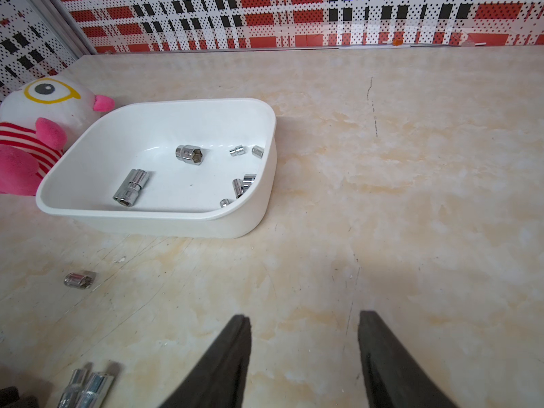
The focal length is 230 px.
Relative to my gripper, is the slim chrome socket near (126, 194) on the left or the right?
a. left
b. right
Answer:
a
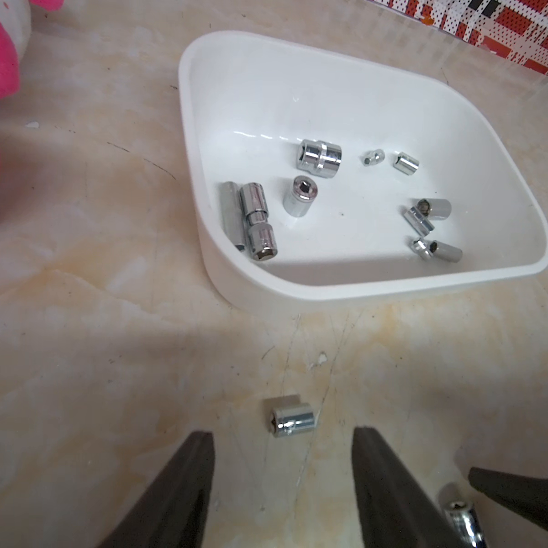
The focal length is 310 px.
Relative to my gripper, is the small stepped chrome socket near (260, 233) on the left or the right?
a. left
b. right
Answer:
a
